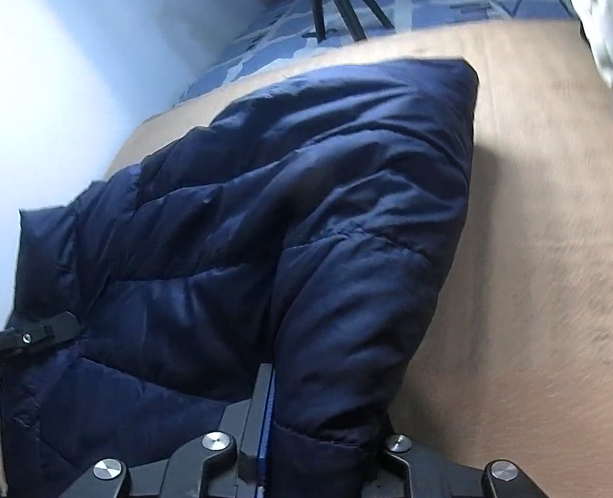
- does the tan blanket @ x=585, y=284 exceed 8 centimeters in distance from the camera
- yep
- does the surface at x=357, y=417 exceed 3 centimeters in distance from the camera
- yep
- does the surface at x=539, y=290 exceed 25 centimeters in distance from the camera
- nope
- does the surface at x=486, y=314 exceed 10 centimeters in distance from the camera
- yep
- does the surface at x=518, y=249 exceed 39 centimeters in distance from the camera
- nope
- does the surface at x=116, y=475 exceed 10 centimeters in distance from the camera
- nope
